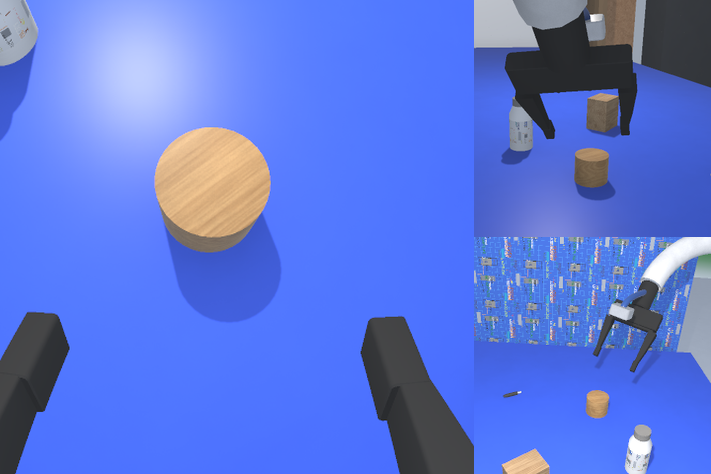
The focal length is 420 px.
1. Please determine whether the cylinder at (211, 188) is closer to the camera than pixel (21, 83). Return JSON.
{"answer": true}
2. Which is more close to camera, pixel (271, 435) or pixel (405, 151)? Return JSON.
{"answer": "pixel (271, 435)"}
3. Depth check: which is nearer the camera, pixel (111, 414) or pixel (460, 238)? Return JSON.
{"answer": "pixel (111, 414)"}
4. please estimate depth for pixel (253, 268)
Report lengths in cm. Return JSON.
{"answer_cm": 22.6}
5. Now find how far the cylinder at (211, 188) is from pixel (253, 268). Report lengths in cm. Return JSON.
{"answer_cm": 5.8}
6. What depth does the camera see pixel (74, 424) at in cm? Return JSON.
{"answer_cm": 20.0}
